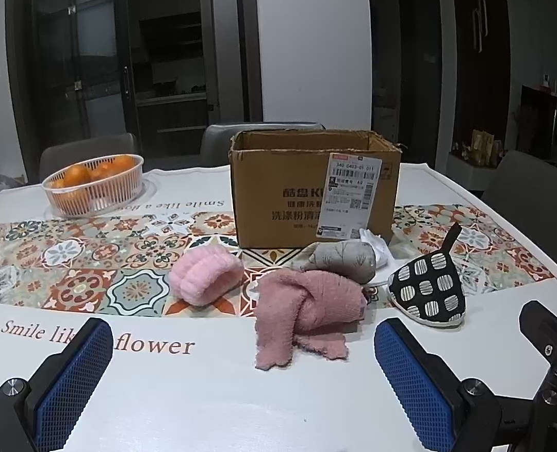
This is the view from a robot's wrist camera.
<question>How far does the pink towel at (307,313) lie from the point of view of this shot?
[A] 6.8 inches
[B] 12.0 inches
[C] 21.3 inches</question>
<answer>[B] 12.0 inches</answer>
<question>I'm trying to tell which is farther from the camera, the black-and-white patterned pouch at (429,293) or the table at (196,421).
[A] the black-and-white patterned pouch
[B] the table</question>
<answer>[A] the black-and-white patterned pouch</answer>
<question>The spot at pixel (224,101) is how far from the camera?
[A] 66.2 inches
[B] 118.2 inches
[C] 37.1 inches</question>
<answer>[A] 66.2 inches</answer>
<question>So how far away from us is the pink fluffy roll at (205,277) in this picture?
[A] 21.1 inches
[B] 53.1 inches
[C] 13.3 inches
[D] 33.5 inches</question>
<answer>[C] 13.3 inches</answer>
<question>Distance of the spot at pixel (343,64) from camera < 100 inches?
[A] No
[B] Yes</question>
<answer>[B] Yes</answer>
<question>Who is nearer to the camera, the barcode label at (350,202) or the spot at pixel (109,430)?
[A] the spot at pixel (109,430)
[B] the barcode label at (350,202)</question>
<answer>[A] the spot at pixel (109,430)</answer>
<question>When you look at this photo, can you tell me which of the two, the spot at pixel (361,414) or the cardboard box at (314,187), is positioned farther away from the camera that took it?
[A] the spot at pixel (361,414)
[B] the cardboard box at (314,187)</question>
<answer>[B] the cardboard box at (314,187)</answer>
